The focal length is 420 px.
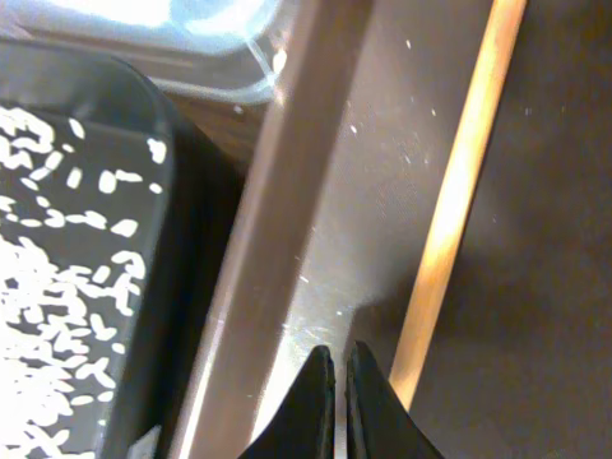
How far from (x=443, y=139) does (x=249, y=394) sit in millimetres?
86

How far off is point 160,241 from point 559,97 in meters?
0.098

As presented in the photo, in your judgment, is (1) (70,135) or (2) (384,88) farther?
(1) (70,135)

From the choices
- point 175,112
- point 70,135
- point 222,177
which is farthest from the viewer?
point 70,135

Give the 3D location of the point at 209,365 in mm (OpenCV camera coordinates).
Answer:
(-24, 34, 106)

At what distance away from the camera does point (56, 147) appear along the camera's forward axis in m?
0.147

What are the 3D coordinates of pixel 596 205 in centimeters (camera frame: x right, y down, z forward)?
(6.8, -0.6, 9.2)

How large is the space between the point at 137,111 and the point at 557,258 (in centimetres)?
12.4

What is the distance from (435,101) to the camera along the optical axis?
10.7cm

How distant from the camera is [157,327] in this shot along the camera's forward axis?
0.094 meters

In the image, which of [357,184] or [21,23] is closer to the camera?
[357,184]

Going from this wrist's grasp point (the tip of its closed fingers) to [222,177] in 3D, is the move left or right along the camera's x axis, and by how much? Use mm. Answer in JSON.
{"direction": "left", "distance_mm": 27}

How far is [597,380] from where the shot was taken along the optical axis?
3.52 inches

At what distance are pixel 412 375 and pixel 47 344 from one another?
0.387ft

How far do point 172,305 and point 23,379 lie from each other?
0.274 feet

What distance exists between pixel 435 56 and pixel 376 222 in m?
0.047

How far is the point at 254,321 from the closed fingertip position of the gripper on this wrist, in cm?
2.7

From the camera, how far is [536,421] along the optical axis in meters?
0.093

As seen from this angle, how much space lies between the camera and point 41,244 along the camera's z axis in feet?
0.477

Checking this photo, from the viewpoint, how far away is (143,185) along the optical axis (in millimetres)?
134

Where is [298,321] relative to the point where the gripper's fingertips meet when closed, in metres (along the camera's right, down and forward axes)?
(-0.007, -0.009, 0.019)

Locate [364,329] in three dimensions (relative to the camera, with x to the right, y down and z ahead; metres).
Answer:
(0.015, 0.026, 0.108)

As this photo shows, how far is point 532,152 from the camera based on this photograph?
0.098m

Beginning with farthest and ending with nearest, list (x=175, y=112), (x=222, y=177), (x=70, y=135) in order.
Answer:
(x=70, y=135) → (x=222, y=177) → (x=175, y=112)

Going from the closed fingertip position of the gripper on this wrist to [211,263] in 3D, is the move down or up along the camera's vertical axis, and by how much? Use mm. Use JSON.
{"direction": "up", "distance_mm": 25}

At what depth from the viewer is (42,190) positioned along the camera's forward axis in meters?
0.147

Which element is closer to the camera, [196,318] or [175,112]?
[175,112]
